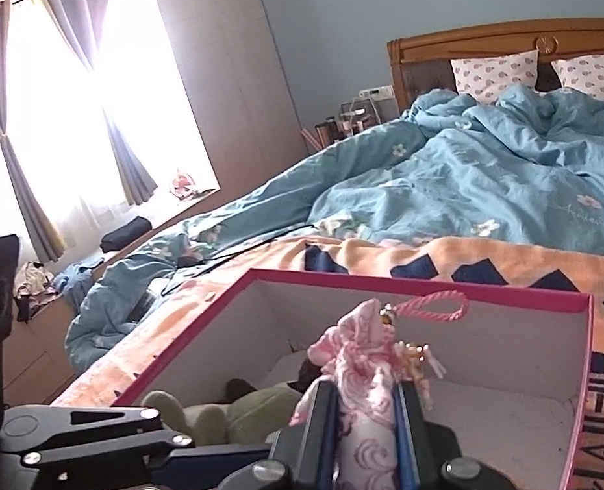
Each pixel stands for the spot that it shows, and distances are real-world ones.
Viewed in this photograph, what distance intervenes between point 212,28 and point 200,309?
2392 millimetres

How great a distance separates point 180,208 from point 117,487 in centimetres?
241.5

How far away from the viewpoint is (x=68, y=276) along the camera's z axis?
1939 mm

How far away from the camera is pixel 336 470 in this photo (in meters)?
0.092

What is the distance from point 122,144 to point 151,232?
0.624 meters

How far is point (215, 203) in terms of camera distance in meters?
2.537

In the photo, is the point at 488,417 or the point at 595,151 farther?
the point at 595,151

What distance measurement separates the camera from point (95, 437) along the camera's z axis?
0.442ft

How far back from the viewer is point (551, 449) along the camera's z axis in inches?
8.03

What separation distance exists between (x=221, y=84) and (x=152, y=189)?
81.0cm

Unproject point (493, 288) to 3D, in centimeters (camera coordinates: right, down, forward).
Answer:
(11.6, 2.5, 22.3)

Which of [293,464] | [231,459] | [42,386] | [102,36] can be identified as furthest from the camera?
[102,36]

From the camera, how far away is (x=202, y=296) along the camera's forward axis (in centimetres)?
61.2

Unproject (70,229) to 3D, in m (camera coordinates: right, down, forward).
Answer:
(-1.454, -0.138, 2.199)

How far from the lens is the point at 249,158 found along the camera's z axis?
268.2 centimetres

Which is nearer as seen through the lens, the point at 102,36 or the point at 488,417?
the point at 488,417

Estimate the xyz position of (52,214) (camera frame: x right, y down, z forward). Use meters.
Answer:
(-1.527, -0.229, 2.093)

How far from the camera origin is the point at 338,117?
2.452 meters

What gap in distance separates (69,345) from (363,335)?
44.77 inches

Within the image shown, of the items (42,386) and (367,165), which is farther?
(42,386)

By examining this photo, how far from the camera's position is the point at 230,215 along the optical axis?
1.215 m

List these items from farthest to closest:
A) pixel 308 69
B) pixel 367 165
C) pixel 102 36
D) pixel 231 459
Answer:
pixel 308 69 → pixel 102 36 → pixel 367 165 → pixel 231 459

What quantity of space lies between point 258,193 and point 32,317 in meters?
1.474
